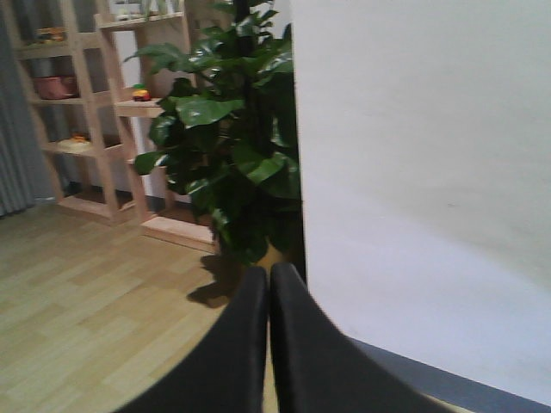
Report the depth value at the spot at (212, 270). No need to be exact. -> 229 centimeters
Report the depth value at the spot at (434, 49). No need to be exact. -> 96 centimeters
Report the depth value at the spot at (451, 353). No need to be exact. -> 118 centimeters
